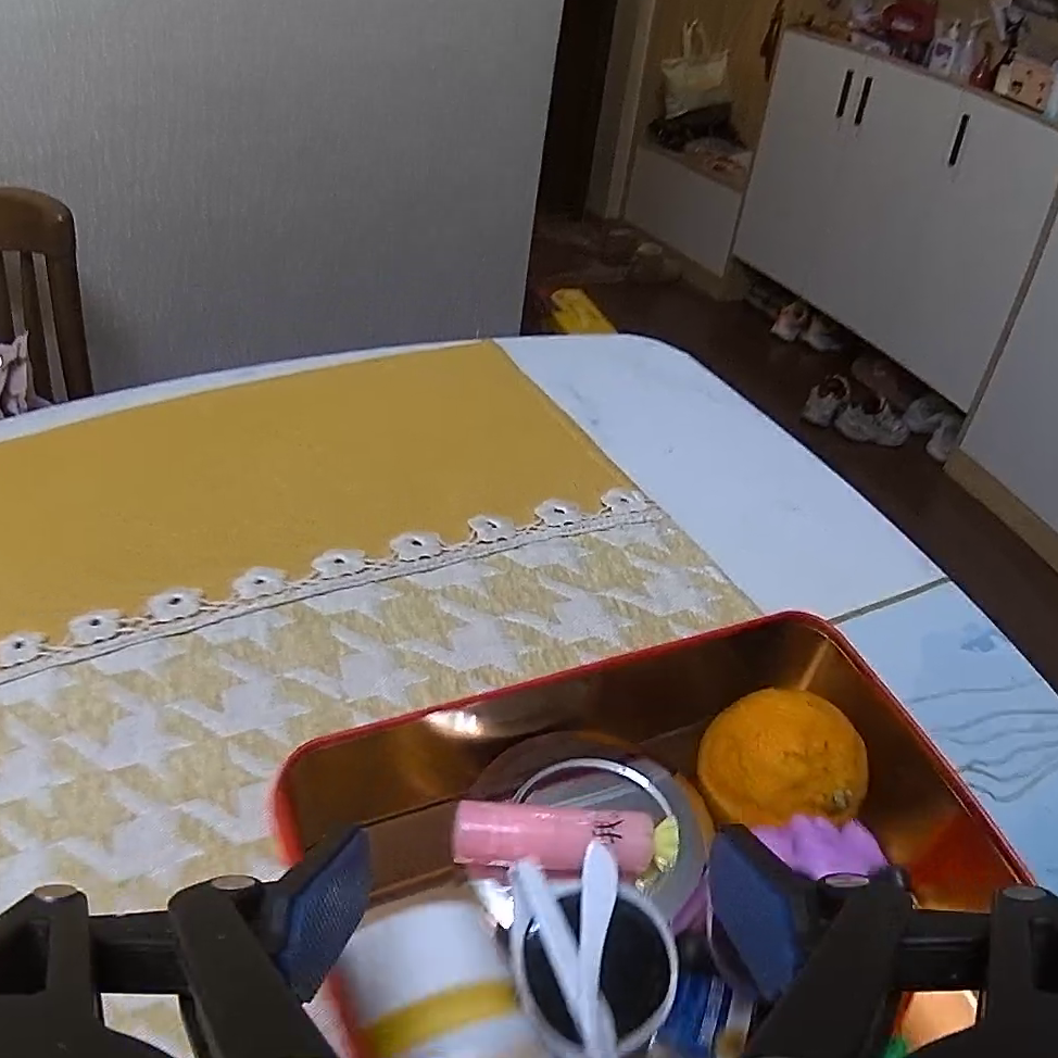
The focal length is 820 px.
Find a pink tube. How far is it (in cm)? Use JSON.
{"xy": [542, 833], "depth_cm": 20.6}
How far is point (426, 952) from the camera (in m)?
0.178
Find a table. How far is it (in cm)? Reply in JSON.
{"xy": [723, 445], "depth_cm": 44.8}
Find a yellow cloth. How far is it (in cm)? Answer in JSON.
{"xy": [135, 532], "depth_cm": 33.3}
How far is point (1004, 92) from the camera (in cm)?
148.4
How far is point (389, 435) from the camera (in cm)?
40.4
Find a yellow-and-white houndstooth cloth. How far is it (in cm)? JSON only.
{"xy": [4, 782], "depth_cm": 24.2}
